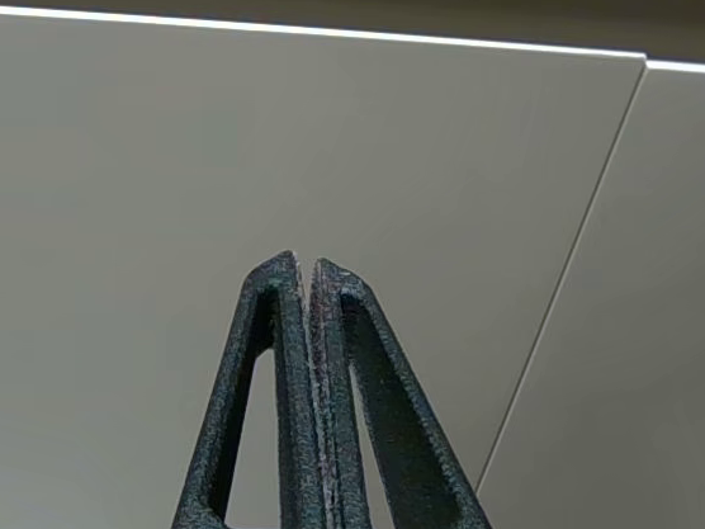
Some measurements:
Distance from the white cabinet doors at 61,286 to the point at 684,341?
around 29.3 cm

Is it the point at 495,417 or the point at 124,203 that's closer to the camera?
the point at 124,203

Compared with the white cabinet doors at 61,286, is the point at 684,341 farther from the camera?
yes

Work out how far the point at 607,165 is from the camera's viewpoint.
around 35.0 cm

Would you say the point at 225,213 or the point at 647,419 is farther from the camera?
the point at 647,419

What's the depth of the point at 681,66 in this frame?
around 32.0 cm

